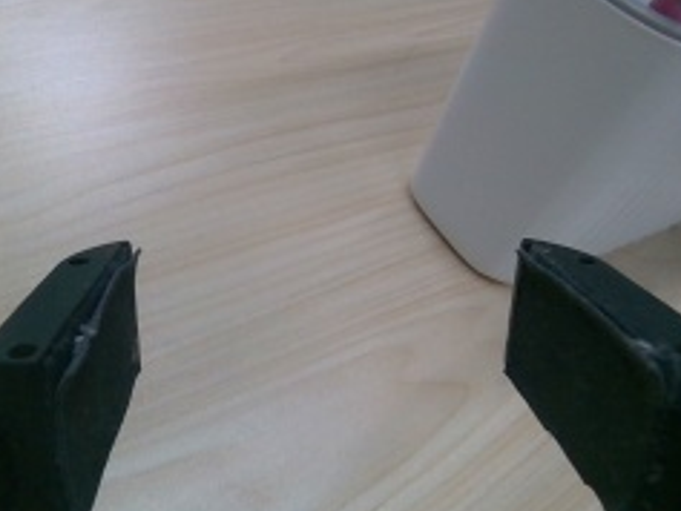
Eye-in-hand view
Quick one: depth of the surface at 130,225 in cm?
22 centimetres.

From this vantage point, how far off is the holder at 604,116 in cm?
19 centimetres.

distance camera the surface at 616,159
(in cm)
20 centimetres.

between the surface at 656,81 and the surface at 464,343 which is further from camera
The surface at 464,343.

the surface at 202,205 further from lens than the surface at 254,345
True or false?
True.

How far is the surface at 656,81 located from the surface at 495,265 in cm?
9 centimetres.

please estimate depth for the surface at 495,265
(in cm)
25 centimetres.

